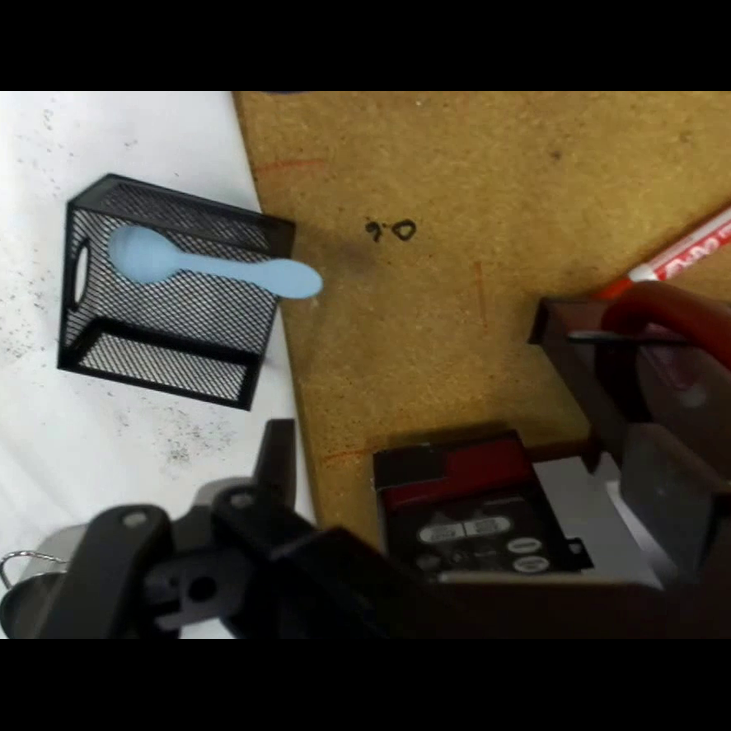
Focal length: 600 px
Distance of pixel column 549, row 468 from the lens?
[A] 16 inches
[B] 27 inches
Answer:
[A] 16 inches
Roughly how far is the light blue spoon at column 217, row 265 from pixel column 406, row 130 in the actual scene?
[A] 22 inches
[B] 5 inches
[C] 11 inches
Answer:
[B] 5 inches
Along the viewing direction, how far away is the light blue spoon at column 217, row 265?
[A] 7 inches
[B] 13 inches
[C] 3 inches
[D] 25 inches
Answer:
[B] 13 inches
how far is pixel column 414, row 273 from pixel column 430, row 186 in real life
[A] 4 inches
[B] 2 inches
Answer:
[B] 2 inches
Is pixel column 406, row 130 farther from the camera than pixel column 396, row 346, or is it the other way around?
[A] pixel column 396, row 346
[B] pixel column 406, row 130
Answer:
[A] pixel column 396, row 346
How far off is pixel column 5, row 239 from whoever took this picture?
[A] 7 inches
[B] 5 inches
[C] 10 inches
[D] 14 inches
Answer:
[D] 14 inches
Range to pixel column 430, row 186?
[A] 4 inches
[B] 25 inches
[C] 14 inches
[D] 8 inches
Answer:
[C] 14 inches
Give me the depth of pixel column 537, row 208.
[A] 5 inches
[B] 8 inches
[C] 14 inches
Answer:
[C] 14 inches
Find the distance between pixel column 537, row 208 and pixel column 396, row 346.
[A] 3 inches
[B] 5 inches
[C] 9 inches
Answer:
[B] 5 inches
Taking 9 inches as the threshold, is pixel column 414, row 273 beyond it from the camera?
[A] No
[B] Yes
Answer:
[B] Yes
